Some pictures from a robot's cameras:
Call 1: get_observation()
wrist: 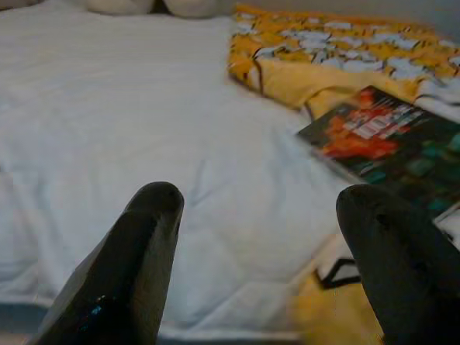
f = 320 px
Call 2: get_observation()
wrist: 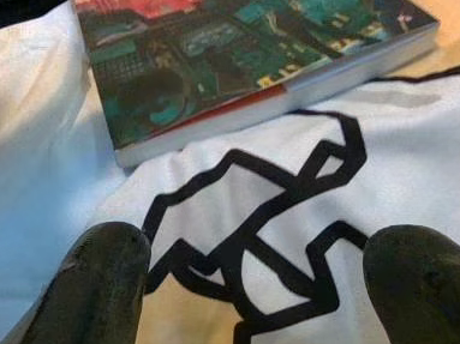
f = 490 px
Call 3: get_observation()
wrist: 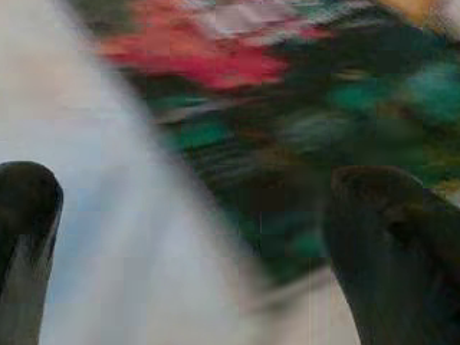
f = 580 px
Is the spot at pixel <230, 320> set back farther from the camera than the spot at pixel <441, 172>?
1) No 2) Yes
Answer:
1)
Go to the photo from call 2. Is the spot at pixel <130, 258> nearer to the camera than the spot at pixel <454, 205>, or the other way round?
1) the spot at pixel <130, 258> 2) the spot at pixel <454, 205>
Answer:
1)
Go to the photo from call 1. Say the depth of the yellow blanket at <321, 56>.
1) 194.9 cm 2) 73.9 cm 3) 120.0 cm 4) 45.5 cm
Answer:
2)
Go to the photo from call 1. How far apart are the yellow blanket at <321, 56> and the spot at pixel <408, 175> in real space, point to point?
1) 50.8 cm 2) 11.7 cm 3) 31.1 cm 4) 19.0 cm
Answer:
1)
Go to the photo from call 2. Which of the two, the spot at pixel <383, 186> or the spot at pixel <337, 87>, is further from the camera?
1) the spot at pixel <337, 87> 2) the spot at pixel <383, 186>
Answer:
1)
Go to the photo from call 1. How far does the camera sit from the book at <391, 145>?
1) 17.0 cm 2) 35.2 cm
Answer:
2)
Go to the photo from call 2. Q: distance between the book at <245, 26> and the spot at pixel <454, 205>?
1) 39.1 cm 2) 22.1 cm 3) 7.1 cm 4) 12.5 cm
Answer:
4)
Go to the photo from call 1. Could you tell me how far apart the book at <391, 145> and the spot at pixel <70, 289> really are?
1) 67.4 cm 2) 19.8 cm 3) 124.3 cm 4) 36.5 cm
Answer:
4)
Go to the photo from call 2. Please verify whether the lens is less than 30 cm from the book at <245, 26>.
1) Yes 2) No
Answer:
1)
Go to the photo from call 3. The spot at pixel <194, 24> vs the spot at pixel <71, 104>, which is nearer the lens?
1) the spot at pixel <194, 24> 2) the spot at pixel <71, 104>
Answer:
2)
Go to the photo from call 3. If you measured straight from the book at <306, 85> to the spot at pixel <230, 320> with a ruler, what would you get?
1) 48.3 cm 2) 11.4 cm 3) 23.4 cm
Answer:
2)
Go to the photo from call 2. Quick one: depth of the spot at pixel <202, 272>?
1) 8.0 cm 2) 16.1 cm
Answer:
2)
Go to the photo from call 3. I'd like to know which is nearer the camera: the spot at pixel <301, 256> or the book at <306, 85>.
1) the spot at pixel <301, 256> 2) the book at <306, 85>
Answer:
1)
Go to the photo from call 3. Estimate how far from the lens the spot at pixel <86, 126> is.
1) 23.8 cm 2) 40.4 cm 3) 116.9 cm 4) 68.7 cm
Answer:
1)
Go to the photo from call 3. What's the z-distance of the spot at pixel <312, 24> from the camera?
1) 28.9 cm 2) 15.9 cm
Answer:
1)
